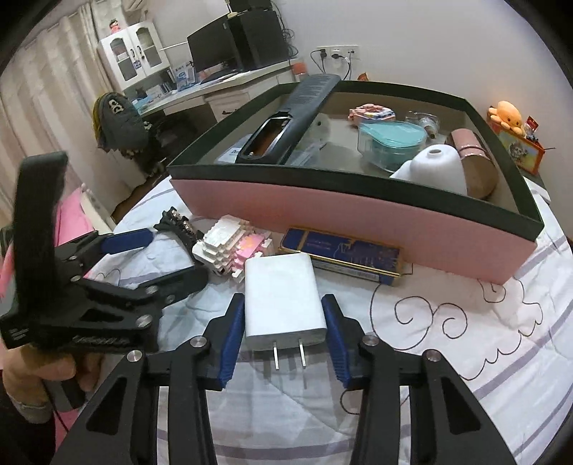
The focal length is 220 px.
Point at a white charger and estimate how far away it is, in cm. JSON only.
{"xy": [283, 304], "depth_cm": 10.6}
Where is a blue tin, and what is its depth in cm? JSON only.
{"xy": [340, 255], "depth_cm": 13.0}
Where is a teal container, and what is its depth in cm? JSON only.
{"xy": [390, 143], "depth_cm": 15.2}
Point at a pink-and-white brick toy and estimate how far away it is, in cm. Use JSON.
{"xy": [233, 248], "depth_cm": 14.4}
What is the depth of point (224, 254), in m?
0.142
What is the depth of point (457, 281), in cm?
10.8
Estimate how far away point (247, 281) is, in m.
0.118
